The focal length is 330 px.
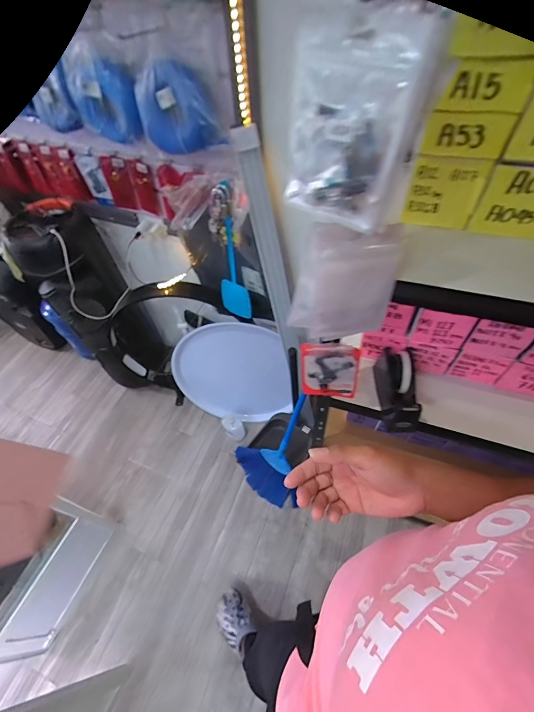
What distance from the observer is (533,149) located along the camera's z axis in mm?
372

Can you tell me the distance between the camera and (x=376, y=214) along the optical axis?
1.043 feet

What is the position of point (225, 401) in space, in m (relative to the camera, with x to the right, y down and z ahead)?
(-0.188, 0.204, 1.506)

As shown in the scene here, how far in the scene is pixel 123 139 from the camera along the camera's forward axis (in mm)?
792

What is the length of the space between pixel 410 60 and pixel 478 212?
300mm

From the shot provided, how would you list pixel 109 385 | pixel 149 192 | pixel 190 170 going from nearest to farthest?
pixel 190 170, pixel 149 192, pixel 109 385

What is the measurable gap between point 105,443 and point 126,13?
4.724ft

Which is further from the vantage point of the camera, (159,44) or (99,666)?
(99,666)

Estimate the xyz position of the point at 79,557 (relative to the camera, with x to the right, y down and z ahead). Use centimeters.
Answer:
(-68.0, 72.7, 120.7)

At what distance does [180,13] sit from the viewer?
1.956ft

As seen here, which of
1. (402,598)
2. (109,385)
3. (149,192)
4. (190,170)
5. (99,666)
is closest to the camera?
(402,598)

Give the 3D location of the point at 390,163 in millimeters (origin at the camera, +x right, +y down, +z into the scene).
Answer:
(103, -161, 280)

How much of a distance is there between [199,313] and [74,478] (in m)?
0.863

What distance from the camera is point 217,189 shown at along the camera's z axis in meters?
0.821

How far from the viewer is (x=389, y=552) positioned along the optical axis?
0.352 meters

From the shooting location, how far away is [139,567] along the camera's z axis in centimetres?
124.0

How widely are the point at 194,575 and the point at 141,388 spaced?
87.2 cm

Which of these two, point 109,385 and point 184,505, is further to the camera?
point 109,385

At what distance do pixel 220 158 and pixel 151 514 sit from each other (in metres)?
1.296

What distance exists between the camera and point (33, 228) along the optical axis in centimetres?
102.3

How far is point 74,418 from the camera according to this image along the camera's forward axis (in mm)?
1569

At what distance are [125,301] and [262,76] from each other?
2.778 feet
